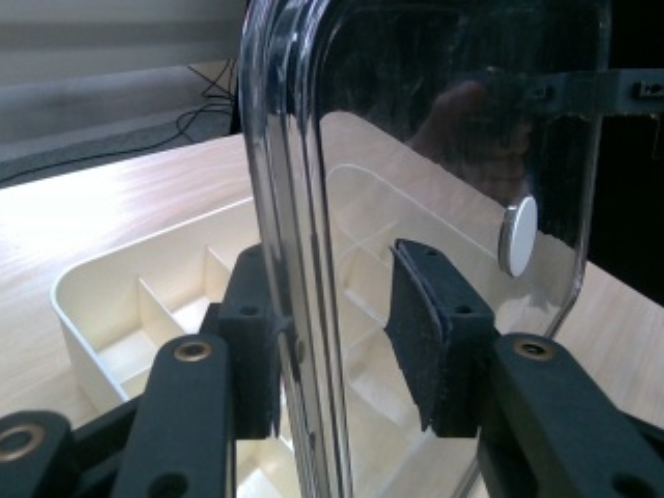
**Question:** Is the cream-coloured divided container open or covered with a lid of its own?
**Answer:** The cream-coloured container is open at the top.

**Question:** how far away is the tray at (x=125, y=312) from the camera in this shot
Tell me briefly.
**Answer:** 29.2 cm, roughly.

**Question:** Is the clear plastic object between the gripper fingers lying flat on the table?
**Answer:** No, the clear plastic object is standing up on edge between the gripper fingers.

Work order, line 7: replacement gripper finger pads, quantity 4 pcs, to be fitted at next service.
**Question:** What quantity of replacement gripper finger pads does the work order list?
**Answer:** The work order lists 4 pcs of replacement gripper finger pads.

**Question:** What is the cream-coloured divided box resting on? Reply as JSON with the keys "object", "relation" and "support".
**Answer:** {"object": "cream-coloured divided box", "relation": "on", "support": "light wood-look table"}

